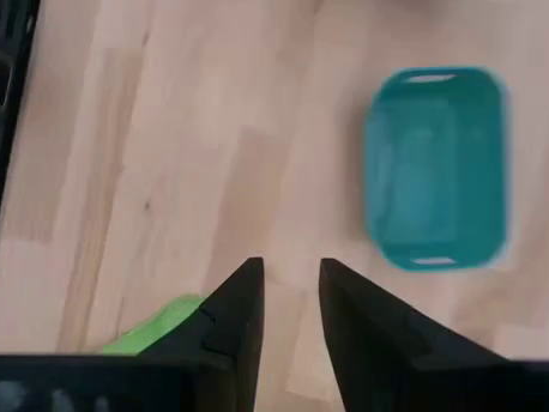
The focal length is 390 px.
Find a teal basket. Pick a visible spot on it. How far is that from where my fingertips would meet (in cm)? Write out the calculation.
Where the fingertips would meet: at (294, 270), depth ≈ 10.9 cm
Teal basket: at (436, 170), depth ≈ 34.9 cm
Ahead = object depth - fingertip depth = 34.9 - 10.9 = 24.0 cm
Right of the fingertips ≈ 15.3 cm
Down from the fingertips ≈ -4.9 cm
Distance = sqrt(ahead^2 + right^2 + down^2) = sqrt(24.0^2 + 15.3^2 + (-4.9)^2) = 28.9 cm
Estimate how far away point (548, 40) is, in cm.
34.5
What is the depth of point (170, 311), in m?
0.341
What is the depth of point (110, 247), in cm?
34.3
